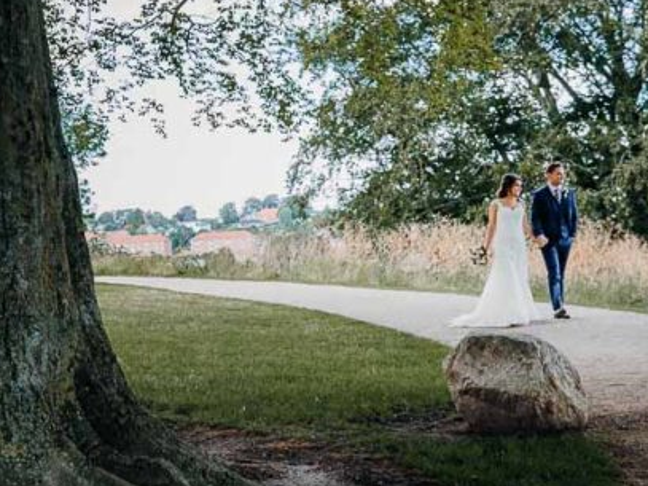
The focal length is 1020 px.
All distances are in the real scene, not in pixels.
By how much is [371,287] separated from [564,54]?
980 cm

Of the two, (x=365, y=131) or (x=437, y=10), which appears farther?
(x=365, y=131)

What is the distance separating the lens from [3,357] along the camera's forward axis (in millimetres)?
4074

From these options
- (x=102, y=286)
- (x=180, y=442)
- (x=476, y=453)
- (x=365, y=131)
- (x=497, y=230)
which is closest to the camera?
(x=180, y=442)

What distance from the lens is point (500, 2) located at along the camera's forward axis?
943 inches

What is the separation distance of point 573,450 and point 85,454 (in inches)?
136

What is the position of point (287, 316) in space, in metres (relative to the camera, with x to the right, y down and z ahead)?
(-0.53, 1.03, 14.48)

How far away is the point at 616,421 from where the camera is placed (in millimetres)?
7701

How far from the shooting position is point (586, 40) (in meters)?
26.7

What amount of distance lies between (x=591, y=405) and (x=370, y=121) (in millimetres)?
16913

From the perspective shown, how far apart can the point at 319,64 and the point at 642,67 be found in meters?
16.7

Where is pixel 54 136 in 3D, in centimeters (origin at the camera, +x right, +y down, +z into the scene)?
(-124, -49, 461)

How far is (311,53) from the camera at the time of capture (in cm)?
1015

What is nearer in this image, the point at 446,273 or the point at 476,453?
the point at 476,453

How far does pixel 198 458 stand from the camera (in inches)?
188

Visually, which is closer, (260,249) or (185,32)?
(185,32)

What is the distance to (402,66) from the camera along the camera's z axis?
1089 centimetres

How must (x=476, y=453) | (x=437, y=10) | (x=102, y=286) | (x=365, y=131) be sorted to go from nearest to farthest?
(x=476, y=453) → (x=437, y=10) → (x=102, y=286) → (x=365, y=131)

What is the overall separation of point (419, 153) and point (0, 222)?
71.7 ft

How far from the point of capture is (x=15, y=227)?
13.6 feet

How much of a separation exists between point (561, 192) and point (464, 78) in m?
3.29

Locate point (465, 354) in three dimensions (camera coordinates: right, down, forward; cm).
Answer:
(102, 81, 753)

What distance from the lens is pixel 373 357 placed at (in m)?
10.7
